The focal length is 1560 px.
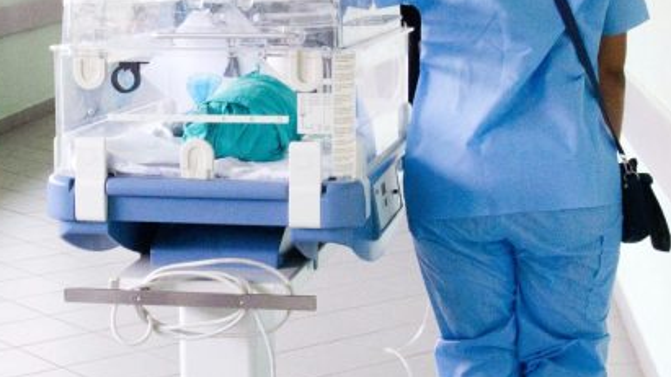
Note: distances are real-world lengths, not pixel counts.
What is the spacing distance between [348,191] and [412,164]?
50 centimetres

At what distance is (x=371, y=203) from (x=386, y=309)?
9.49ft

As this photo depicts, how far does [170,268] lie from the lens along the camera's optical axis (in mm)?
2707

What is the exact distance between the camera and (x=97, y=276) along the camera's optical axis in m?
6.10

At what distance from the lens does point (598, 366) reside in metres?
3.14

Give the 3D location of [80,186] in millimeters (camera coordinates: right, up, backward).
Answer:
(-443, 3, -2682)

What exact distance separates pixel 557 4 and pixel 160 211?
863 mm

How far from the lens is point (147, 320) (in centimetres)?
276

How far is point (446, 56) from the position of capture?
119 inches

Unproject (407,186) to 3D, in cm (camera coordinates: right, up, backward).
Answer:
(14, 0, -309)

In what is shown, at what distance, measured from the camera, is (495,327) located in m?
3.14

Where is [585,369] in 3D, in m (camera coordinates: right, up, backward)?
(0.49, -0.36, -3.12)

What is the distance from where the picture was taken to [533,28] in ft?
9.72

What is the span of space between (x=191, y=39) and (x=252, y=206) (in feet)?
1.47

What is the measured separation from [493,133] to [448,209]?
172mm

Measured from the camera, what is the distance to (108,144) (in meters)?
2.75

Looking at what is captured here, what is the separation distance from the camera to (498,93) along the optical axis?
297cm

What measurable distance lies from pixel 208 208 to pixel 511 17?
71 cm
